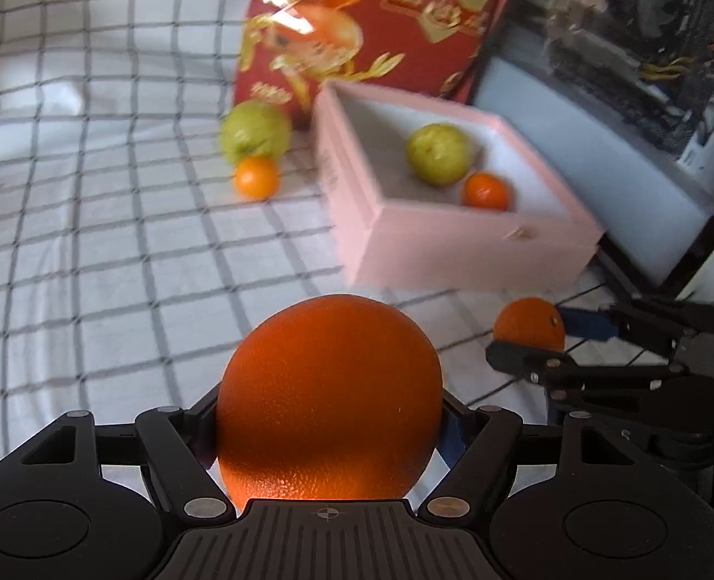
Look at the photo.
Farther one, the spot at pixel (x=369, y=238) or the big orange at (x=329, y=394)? The spot at pixel (x=369, y=238)
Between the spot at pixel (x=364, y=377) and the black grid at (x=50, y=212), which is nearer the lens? The spot at pixel (x=364, y=377)
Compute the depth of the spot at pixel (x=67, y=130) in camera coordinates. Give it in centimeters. 27.1 cm
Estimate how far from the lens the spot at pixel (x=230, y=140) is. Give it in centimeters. 28.8 cm
